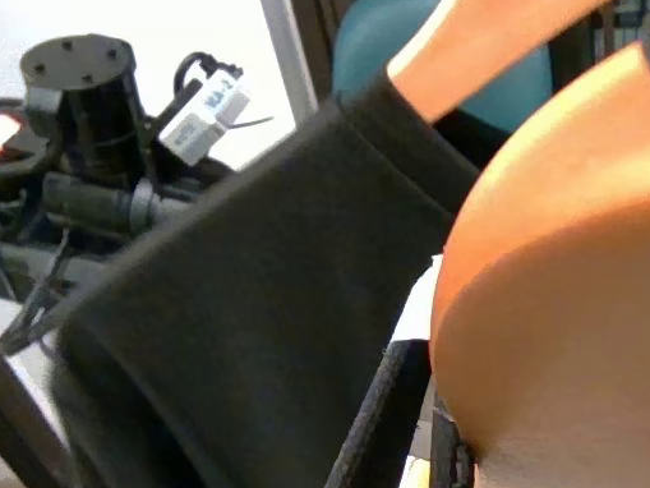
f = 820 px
<question>Is the spot at pixel column 75, row 193 less than 110 cm away from where the picture was taken?</question>
<answer>yes</answer>
<question>What's the depth to the spot at pixel column 77, row 334?</question>
<answer>The camera is 32.9 cm from the spot at pixel column 77, row 334.</answer>
<question>If you measured from the camera, would the spot at pixel column 235, row 4 or the spot at pixel column 63, row 144 be closer?</question>
<answer>Pretty sure it's the spot at pixel column 63, row 144.</answer>
